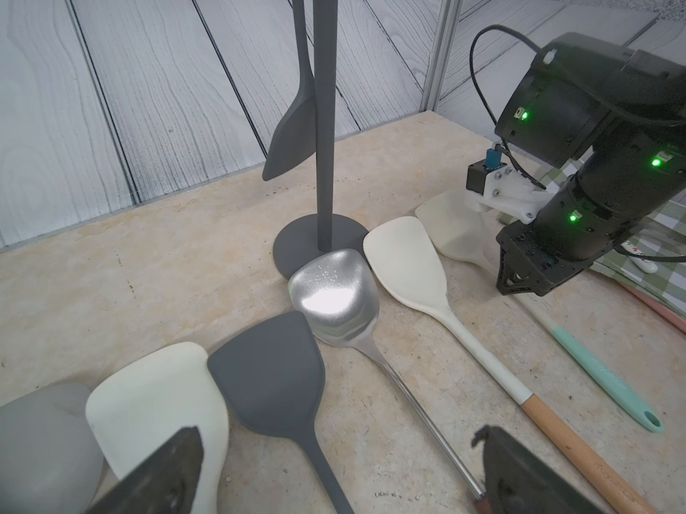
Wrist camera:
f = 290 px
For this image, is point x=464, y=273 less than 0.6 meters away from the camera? Yes.
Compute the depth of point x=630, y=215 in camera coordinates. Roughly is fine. 0.22 meters.
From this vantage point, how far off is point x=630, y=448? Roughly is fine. 0.25 meters.
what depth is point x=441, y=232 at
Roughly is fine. 0.40 meters.
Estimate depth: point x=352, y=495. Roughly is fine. 0.21 meters.
